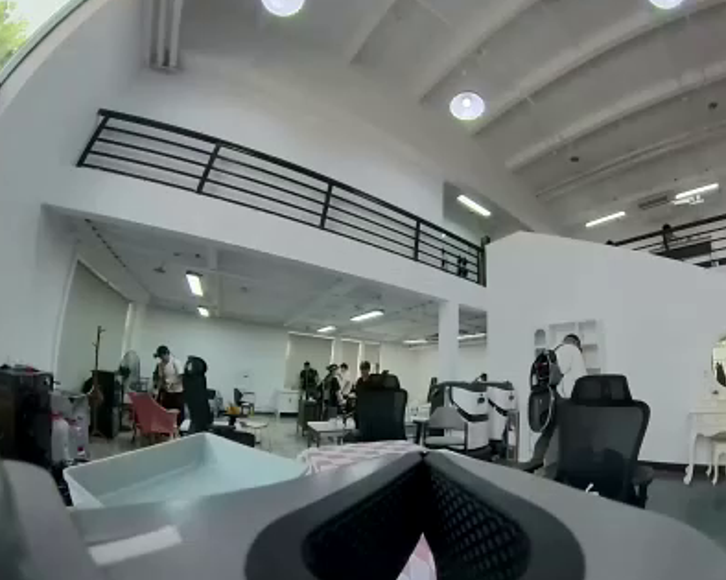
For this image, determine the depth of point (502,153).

237.7 in

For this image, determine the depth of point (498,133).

217.1 in

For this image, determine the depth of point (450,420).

117.7 in

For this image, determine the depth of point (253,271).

174.7 in

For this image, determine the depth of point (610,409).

40.7 in

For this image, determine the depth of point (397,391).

105.3 in

